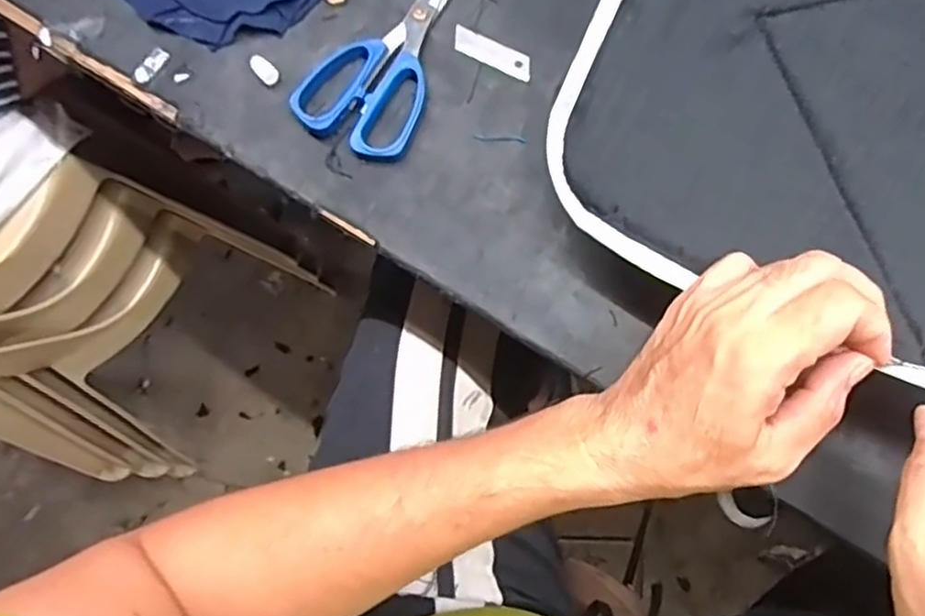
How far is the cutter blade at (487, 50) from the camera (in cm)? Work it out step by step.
Opposite edges: (454, 36), (530, 71)
Physical span ≈ 5.7 cm
Apparent span = √((530 - 454)² + (71 - 36)²) = 84 px
Focal length ≈ 700 px
Depth = focal length · physical span / apparent span = 700 · 5.7 / 84 = 47.5 cm
